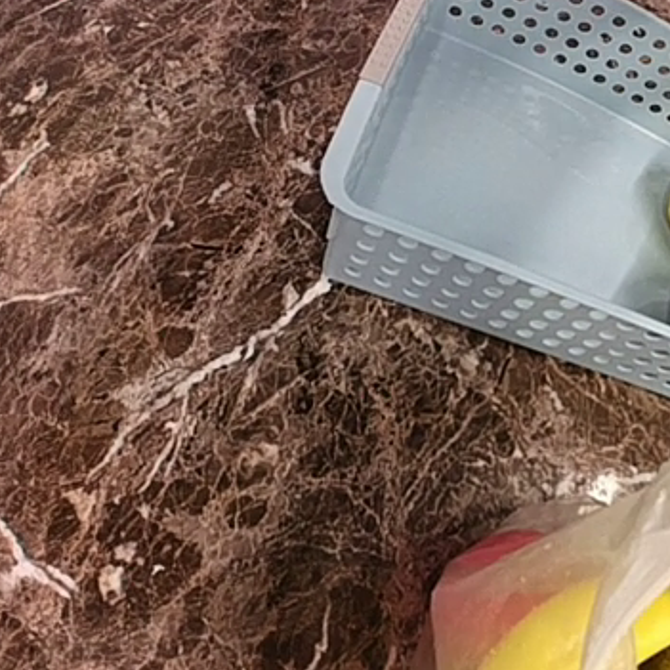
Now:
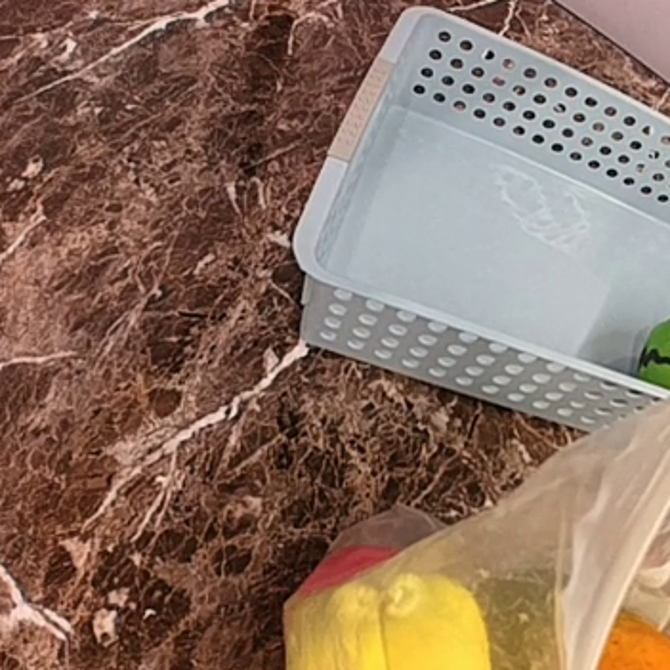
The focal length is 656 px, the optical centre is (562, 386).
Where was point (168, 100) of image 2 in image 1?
[184, 17]
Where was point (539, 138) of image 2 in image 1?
[581, 68]
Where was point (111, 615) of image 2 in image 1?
[118, 571]
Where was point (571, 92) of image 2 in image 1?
[619, 21]
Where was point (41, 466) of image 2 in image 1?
[42, 413]
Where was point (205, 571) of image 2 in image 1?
[217, 524]
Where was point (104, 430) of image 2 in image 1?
[110, 372]
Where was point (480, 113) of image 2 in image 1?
[519, 39]
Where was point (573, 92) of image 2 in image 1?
[621, 22]
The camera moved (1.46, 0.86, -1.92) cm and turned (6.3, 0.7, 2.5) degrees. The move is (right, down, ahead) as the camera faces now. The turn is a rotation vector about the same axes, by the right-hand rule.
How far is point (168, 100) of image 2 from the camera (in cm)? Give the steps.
Match in image 1: (184, 17)
Lens distortion: too large to triangulate
Estimated depth ≈ 33.3 cm
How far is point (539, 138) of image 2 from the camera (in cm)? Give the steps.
Match in image 1: (581, 68)
Lens distortion: too large to triangulate
Estimated depth ≈ 42.9 cm
